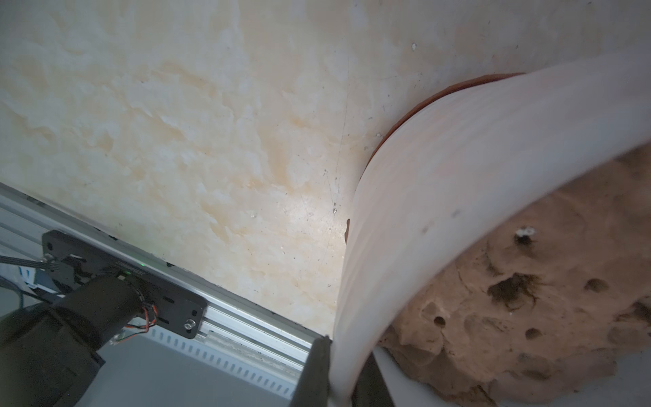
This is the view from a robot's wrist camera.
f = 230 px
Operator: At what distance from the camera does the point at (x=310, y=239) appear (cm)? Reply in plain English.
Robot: The point at (x=310, y=239) is at a depth of 24.9 centimetres.
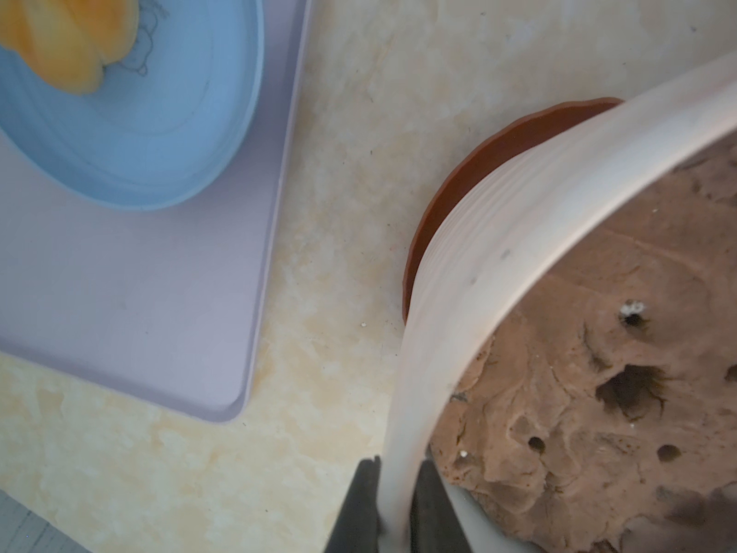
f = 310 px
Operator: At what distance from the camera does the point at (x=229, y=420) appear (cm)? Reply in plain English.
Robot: The point at (x=229, y=420) is at a depth of 27.4 centimetres.
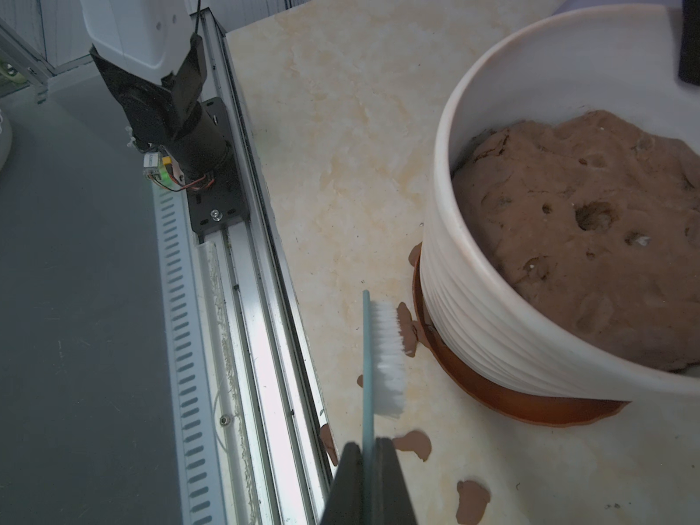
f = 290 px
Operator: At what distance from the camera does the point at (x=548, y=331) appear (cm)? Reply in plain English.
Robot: The point at (x=548, y=331) is at a depth of 11.0 centimetres.
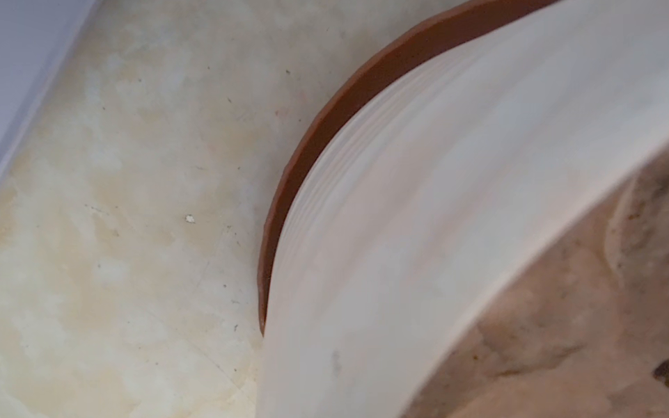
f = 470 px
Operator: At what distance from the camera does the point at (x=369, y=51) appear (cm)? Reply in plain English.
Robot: The point at (x=369, y=51) is at a depth of 20.0 centimetres.
